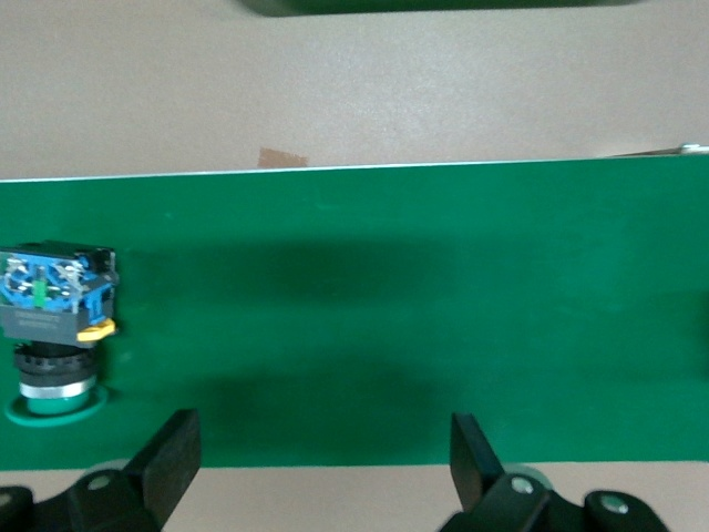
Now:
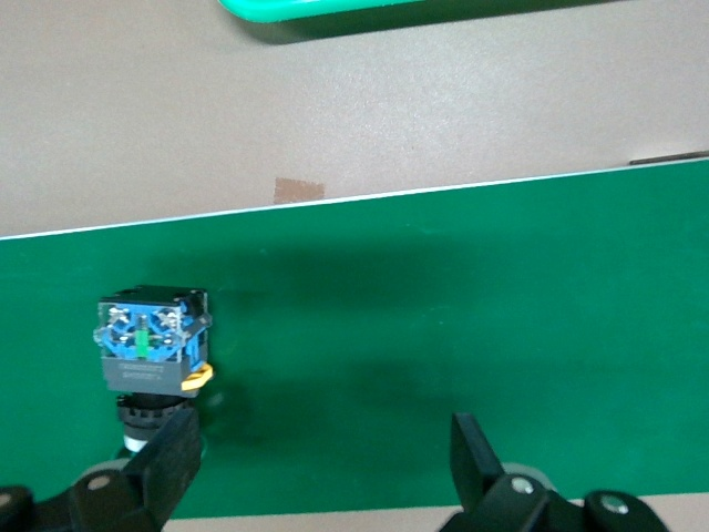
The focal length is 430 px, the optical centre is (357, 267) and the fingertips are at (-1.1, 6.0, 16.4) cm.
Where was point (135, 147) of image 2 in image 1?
[122, 106]
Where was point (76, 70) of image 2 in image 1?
[66, 22]
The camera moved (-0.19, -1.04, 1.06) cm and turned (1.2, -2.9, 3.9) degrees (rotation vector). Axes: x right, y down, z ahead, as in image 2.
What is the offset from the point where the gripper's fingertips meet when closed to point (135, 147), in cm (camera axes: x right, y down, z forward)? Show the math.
Match in image 1: (122, 106)
Lens distortion: small
With the camera's turn undone = (122, 106) rotated by (-1.2, 2.9, -3.9) degrees = (141, 135)
Parallax in y = 135 - 147 = -12 px
Pixels from centre = 135 - 267 = -132 px
Depth = (focal length × move down - pixels from centre × move ahead) / parallax = (430 × (-1.04) - (-132) × 1.06) / (-12) = (-447.2 - (-139.92)) / (-12) = -307.28 / (-12) = 25.6 cm
Right of the camera = (x - centre x) × depth / focal length = (135 - 357) × 25.6 / 430 = -13.2 cm
Down from the camera = (y - centre y) × depth / focal length = (147 - 267) × 25.6 / 430 = -7.1 cm
Offset = (right, down, depth) - fingertips = (-13.2, -7.1, 25.6) - (-1.1, 6.0, 16.4) = (-12.1, -13.1, 9.2) cm
Would the fingertips close on that exact spot? no
